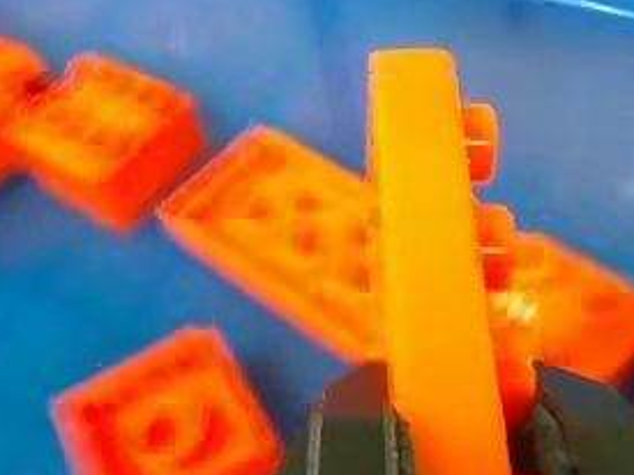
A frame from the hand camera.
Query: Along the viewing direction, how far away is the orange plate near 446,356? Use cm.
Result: 8.4
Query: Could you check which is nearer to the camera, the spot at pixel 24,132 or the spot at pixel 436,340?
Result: spot at pixel 436,340
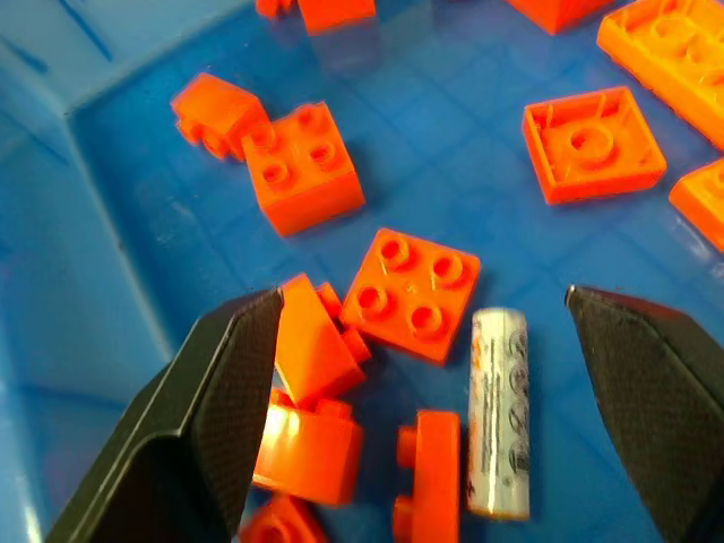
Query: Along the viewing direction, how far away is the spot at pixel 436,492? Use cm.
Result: 10.0
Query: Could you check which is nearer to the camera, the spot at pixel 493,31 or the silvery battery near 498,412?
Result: silvery battery near 498,412
